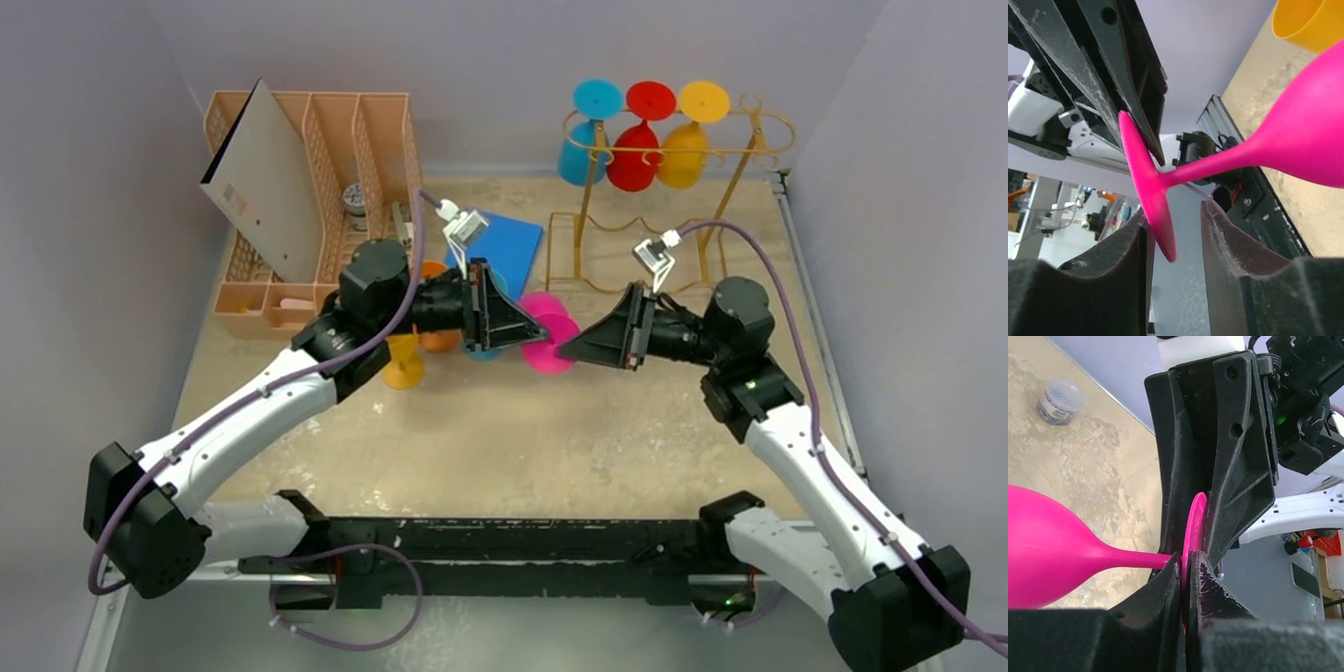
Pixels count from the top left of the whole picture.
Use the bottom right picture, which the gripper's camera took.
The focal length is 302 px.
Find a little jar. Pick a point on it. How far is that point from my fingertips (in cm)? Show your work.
Where the fingertips would meet: pixel (1191, 557), depth ≈ 14.8 cm
Little jar: pixel (1060, 399), depth ≈ 48.2 cm
Forward = object depth - fingertip depth = 48.2 - 14.8 = 33.4 cm
Right of the fingertips ≈ -22.9 cm
Down from the fingertips ≈ -19.8 cm
Total distance = √(forward² + right² + down²) = √(33.4² + (-22.9)² + (-19.8)²) = 45.1 cm
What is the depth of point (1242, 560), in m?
0.718
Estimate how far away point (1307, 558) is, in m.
0.977
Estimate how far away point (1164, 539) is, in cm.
18.0
